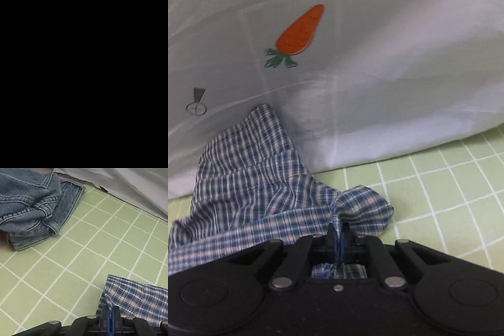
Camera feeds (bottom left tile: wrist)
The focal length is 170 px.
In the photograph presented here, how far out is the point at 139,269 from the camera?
0.783 ft

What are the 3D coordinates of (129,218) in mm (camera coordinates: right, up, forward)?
(84, 63, 310)

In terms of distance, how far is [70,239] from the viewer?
26.3cm

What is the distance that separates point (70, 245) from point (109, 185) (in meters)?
0.178

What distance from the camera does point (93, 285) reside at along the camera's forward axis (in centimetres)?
21.9

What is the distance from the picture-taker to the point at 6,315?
7.16 inches

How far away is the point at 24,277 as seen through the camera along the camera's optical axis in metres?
0.216

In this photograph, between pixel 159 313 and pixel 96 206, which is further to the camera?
pixel 96 206

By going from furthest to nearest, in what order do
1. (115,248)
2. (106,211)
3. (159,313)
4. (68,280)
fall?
(106,211) > (115,248) > (68,280) > (159,313)

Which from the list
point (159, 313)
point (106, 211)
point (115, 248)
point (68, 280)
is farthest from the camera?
point (106, 211)

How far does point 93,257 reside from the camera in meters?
0.246

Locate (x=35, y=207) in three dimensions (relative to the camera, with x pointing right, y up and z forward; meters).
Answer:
(-0.070, 0.064, 0.237)

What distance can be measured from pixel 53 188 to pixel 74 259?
11.9cm

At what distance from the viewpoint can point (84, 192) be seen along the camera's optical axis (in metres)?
0.349

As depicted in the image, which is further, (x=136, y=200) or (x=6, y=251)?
(x=136, y=200)

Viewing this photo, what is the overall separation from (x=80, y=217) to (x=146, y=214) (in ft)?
0.439

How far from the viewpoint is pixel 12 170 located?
0.298 m

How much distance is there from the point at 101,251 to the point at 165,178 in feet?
0.615

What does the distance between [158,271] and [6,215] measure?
0.759 feet

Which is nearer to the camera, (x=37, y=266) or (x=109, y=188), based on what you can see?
(x=37, y=266)

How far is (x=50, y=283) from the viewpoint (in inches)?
8.44

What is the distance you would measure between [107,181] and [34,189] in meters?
0.175

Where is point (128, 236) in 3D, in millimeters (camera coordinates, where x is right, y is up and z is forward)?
(73, 27, 280)
